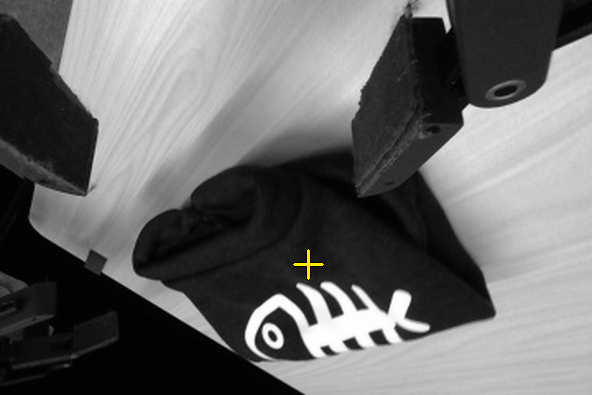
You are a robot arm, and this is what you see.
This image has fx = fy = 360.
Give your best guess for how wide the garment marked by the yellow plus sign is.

20.2 centimeters

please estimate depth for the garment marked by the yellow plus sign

20.4 centimeters

